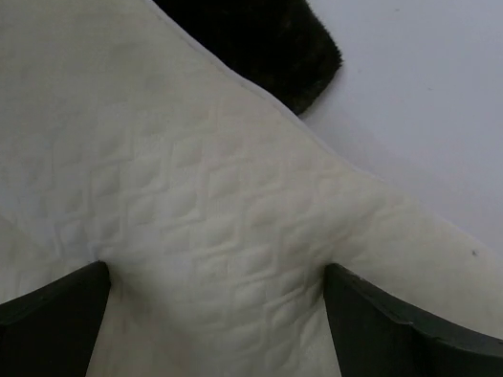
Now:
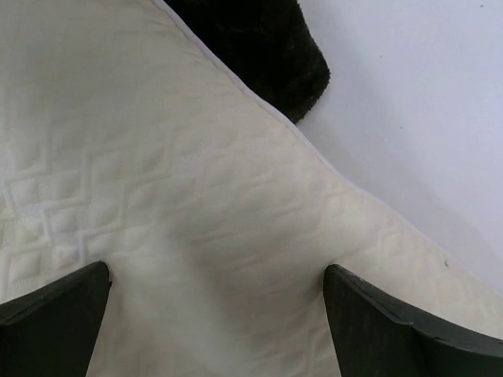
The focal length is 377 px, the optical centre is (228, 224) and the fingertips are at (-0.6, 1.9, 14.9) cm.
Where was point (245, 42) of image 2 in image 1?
[232, 25]
